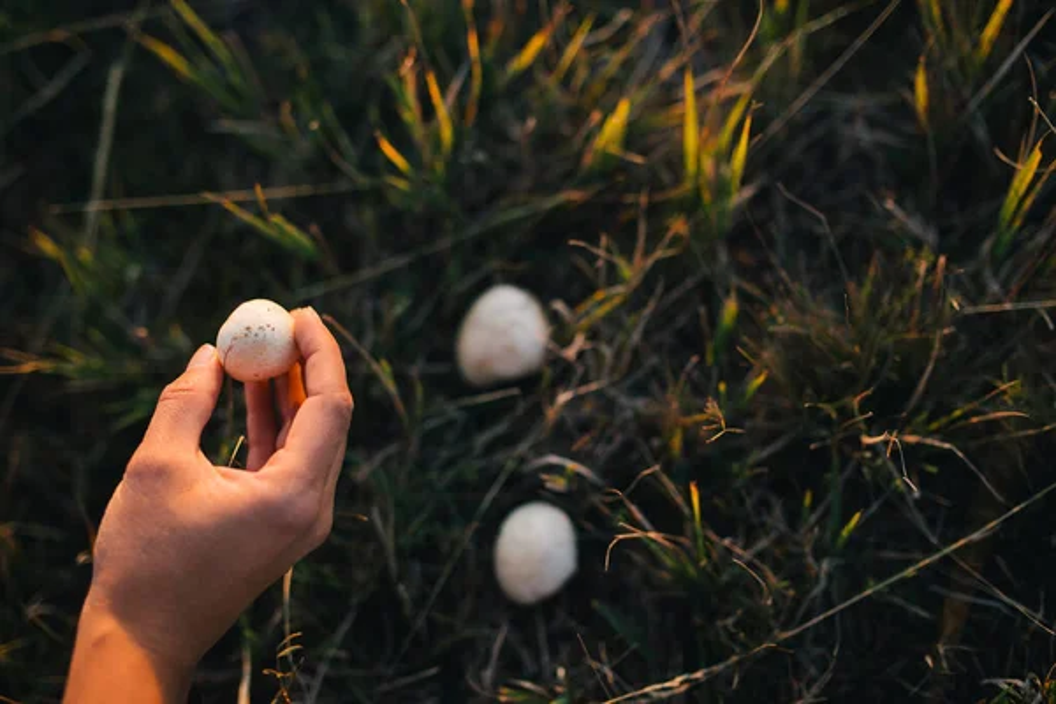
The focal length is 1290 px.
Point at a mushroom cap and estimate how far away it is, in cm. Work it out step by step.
Pixel: (535, 553)
Edges: (521, 602), (548, 504)
Span in the image = √((548 − 521)² + (602 − 504)²) = 102 px
Real span ≈ 4.8 cm
Distance = focal length × real span ÷ span in the image = 1290 × 4.8 ÷ 102 = 60.7 cm
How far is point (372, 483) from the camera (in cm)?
63.2
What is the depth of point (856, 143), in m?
0.676
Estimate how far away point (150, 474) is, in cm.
50.2
